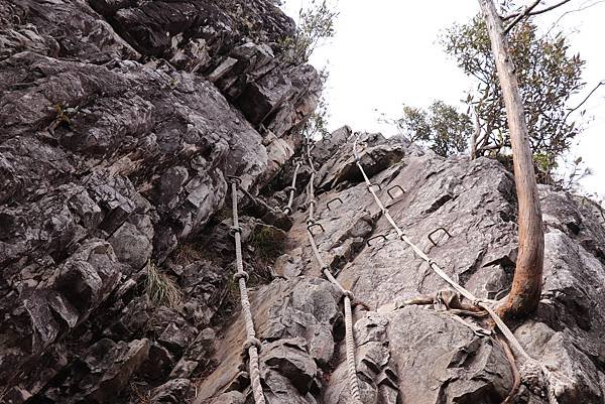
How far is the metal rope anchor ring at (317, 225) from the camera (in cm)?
697.3
